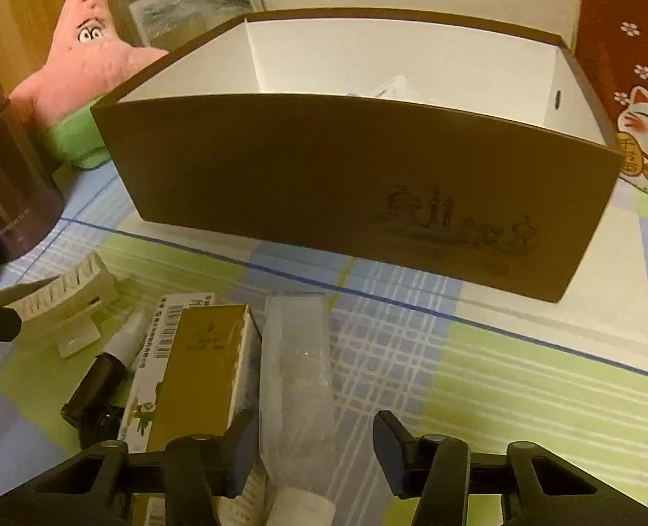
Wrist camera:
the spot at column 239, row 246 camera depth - 30 cm
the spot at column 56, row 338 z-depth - 24 cm
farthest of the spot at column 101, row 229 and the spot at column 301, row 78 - The spot at column 301, row 78
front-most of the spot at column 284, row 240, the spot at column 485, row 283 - The spot at column 485, row 283
